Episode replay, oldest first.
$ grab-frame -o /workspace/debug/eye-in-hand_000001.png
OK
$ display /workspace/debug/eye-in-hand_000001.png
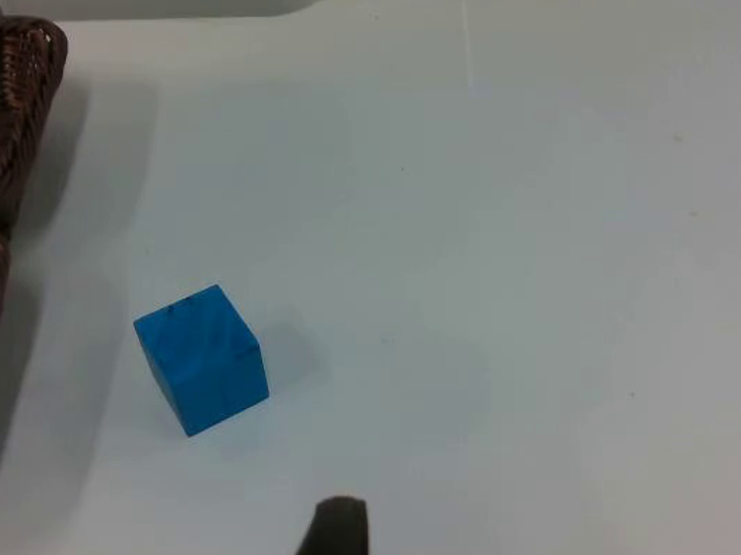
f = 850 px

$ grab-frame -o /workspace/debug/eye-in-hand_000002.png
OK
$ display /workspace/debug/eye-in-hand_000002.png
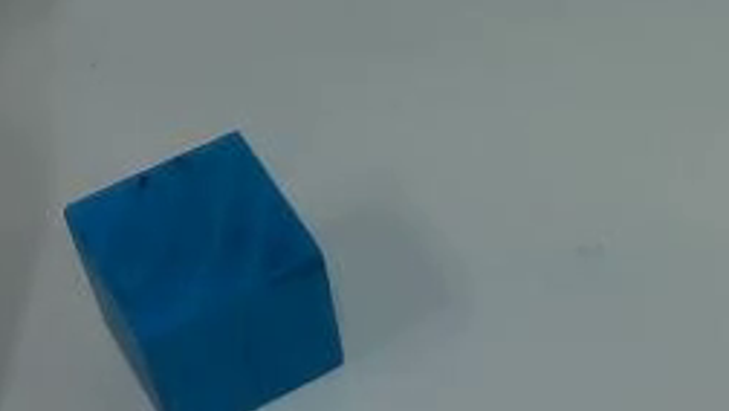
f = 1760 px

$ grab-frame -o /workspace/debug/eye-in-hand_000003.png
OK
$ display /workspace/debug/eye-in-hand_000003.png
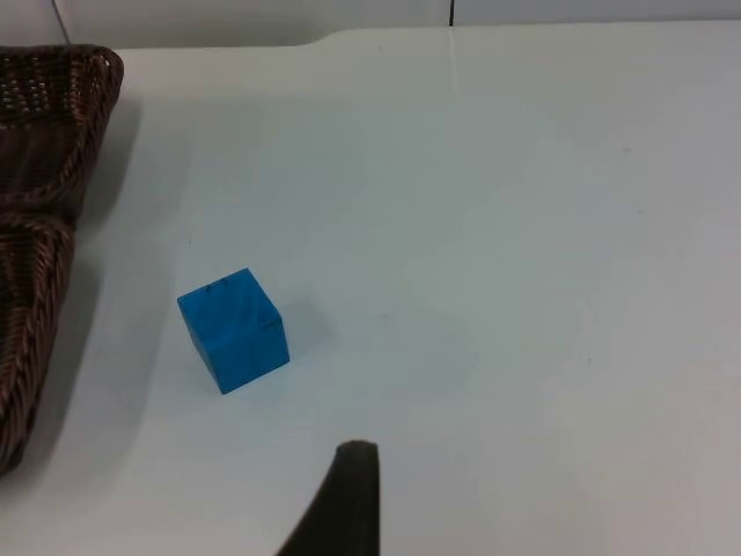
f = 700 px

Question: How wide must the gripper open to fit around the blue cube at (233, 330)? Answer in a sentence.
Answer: Side to side, the width of the blue cube at (233, 330) is about 5.3 centimeters.

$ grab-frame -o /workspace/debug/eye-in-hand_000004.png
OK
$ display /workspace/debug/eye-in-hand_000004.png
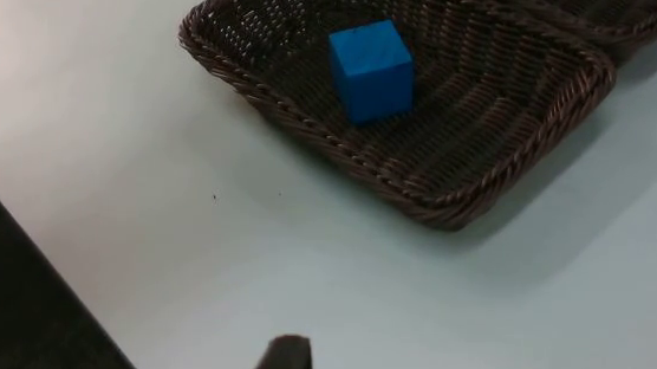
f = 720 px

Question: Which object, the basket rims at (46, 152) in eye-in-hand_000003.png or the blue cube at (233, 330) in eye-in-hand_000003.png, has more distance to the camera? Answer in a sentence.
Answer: Looking at the basket rims at (46, 152) in eye-in-hand_000003.png and the blue cube at (233, 330) in eye-in-hand_000003.png, the one further back is the basket rims.

